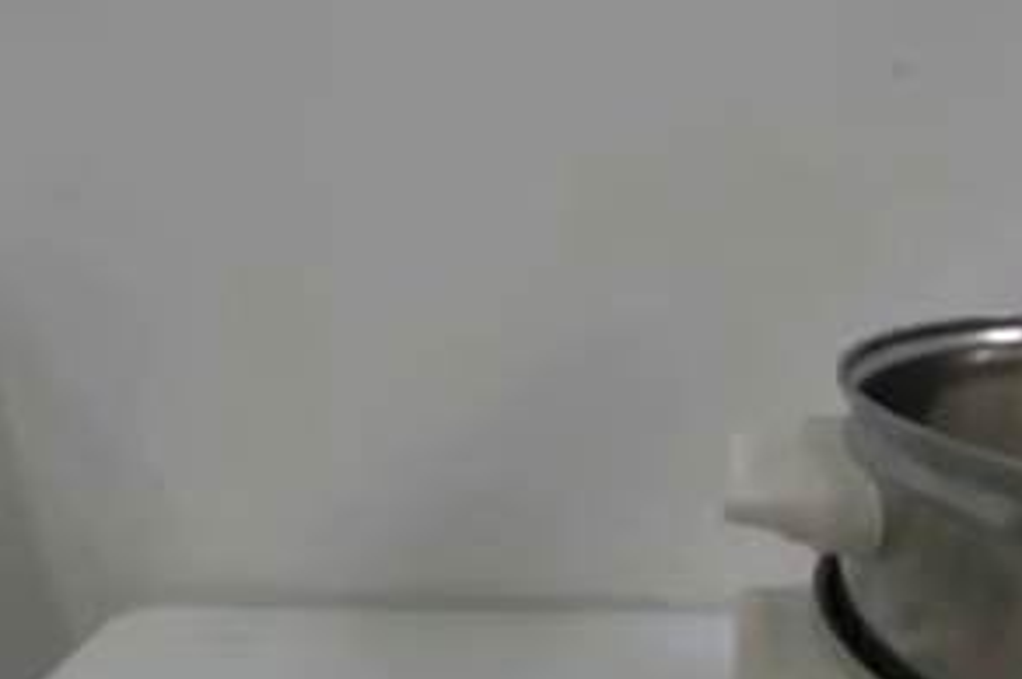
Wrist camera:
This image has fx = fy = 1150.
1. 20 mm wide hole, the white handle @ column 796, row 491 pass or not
No
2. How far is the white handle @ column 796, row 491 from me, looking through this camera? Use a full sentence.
The distance from the camera to the white handle @ column 796, row 491 is 329 mm.
